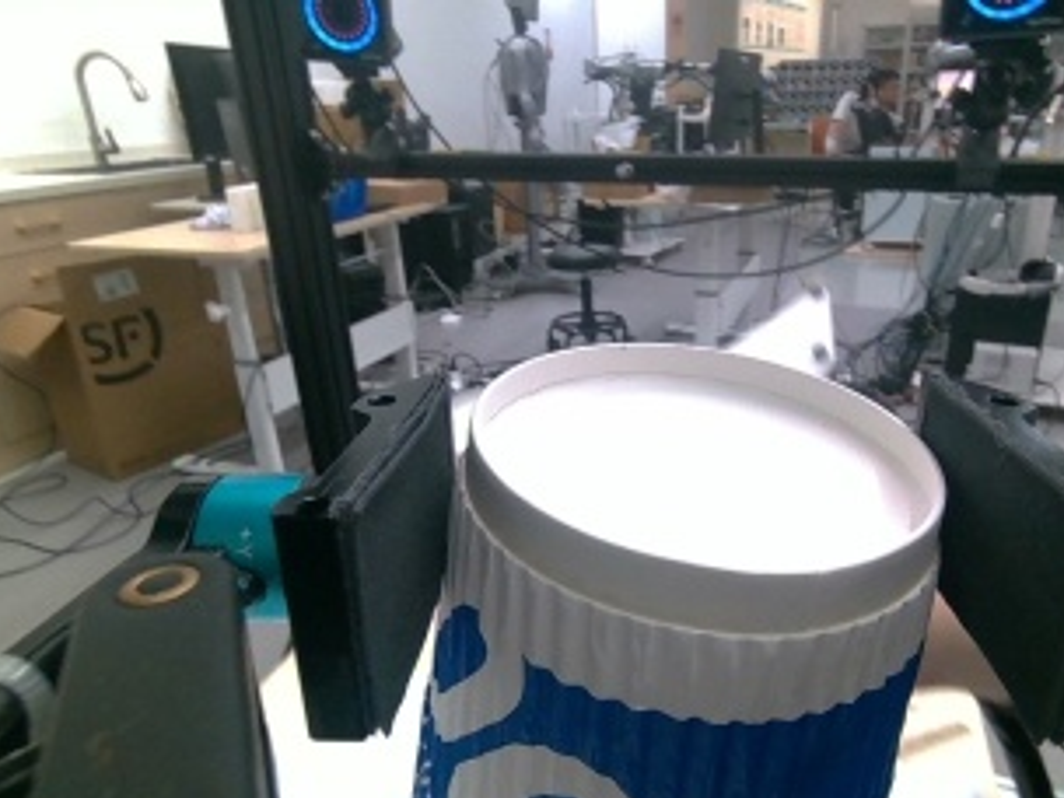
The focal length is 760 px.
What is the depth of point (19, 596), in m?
1.771
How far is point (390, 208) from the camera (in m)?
2.402
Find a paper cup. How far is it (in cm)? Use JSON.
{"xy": [691, 579], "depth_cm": 6.8}
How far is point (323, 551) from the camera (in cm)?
6.9
